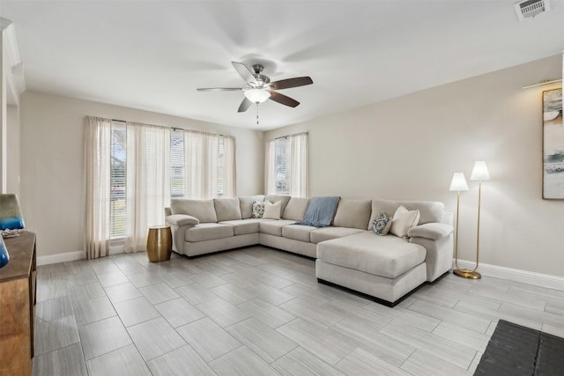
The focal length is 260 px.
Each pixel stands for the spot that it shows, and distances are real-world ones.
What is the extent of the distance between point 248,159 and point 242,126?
2.77 feet

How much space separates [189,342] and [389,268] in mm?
1872

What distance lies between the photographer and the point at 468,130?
3520mm

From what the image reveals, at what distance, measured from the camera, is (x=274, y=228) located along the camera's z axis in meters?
4.82

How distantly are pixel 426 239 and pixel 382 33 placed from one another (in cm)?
229

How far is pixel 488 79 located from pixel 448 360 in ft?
11.0

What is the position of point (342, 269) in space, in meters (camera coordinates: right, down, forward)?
(0.68, 0.92, 2.93)

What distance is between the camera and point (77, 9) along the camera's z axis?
2088 mm

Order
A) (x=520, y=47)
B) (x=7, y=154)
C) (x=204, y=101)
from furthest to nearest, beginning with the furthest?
(x=204, y=101) → (x=7, y=154) → (x=520, y=47)

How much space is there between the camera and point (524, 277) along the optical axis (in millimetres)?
3105

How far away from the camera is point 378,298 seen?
2.63 meters

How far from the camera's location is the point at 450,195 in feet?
12.1

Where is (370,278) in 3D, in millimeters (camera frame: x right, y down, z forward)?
(913, 936, 2693)

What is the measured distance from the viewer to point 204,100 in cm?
433

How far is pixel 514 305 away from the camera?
8.36 ft

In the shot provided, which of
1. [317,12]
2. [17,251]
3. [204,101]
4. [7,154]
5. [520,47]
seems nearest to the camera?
[17,251]

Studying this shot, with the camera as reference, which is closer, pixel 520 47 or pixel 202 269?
pixel 520 47

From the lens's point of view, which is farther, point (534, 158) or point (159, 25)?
point (534, 158)

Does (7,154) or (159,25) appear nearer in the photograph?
(159,25)

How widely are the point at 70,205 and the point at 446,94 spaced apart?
19.5 ft

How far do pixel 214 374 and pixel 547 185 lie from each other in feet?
12.6

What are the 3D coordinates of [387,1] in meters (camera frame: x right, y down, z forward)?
(0.80, -1.43, 1.99)

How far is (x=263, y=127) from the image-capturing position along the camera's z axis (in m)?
6.40
